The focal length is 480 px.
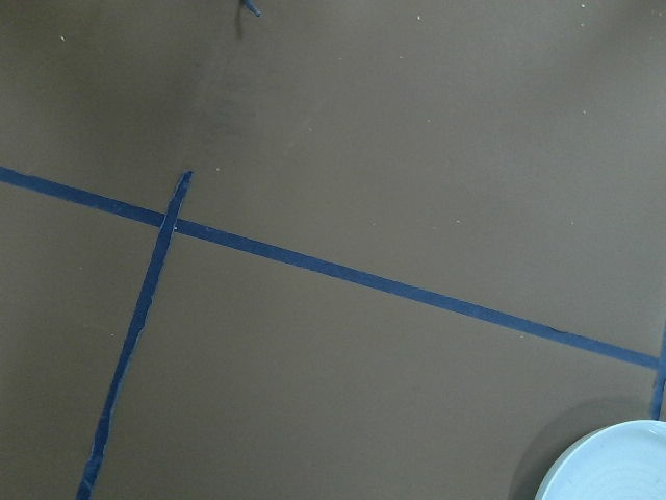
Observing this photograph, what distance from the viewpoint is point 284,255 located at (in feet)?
1.151

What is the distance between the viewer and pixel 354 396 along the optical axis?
0.350 meters

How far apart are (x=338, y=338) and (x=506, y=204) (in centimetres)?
16.8

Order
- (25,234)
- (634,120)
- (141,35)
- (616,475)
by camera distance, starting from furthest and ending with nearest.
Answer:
1. (634,120)
2. (616,475)
3. (141,35)
4. (25,234)

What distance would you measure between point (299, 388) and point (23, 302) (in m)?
0.194

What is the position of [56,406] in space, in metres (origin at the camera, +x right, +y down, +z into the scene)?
(-0.183, 0.102, 0.319)

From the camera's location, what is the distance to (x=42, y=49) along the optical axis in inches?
13.23

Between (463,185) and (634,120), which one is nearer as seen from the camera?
(463,185)

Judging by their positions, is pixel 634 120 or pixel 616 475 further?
pixel 634 120

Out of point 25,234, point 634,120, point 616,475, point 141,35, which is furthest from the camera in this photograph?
point 634,120

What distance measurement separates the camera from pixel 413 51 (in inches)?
14.94

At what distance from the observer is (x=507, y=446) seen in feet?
1.197

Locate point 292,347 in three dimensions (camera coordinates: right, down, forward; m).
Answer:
(-0.029, 0.068, 0.346)

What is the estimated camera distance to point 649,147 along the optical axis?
406 millimetres

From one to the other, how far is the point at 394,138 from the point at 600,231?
0.185 m

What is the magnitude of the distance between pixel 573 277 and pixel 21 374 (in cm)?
40.7

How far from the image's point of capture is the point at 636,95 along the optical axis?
0.408 m

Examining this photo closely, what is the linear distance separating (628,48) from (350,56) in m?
0.243

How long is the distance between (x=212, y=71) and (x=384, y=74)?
5.09 inches

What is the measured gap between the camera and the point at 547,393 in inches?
14.71

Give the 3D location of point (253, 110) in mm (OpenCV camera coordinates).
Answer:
(-59, -104, 356)

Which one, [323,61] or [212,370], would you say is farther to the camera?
[323,61]

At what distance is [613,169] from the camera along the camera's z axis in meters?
0.398
